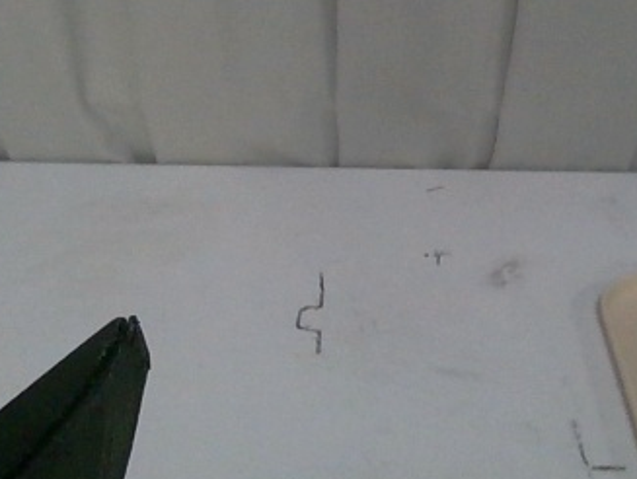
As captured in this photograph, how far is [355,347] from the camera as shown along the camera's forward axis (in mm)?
456

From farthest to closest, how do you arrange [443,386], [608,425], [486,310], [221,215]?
[221,215] → [486,310] → [443,386] → [608,425]

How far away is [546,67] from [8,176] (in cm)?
41.8

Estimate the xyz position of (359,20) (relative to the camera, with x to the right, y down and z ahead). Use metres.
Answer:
(0.027, -0.145, 0.503)

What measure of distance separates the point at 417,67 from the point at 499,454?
263mm

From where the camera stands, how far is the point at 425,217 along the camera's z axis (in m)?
0.557

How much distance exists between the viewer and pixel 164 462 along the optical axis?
1.310 feet

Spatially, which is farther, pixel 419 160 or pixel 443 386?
pixel 419 160

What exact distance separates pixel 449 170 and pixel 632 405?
0.812 feet

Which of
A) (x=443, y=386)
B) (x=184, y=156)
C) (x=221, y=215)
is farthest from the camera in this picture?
(x=184, y=156)

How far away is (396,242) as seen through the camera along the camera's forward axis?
0.532m

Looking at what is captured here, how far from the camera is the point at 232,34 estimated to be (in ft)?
1.714

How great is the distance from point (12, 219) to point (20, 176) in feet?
0.199

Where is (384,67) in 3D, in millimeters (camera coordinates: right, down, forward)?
(46, -119, 527)

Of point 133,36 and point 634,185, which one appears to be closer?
point 133,36

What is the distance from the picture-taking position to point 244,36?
1.716 ft

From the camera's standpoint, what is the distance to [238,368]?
1.467ft

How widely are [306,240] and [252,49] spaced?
0.136m

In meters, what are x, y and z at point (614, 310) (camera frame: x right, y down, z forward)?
(0.181, 0.043, 0.468)

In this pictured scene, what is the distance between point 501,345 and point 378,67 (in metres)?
0.206

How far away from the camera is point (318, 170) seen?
2.001ft

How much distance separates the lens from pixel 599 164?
0.579m

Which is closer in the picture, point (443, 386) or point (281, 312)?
point (443, 386)
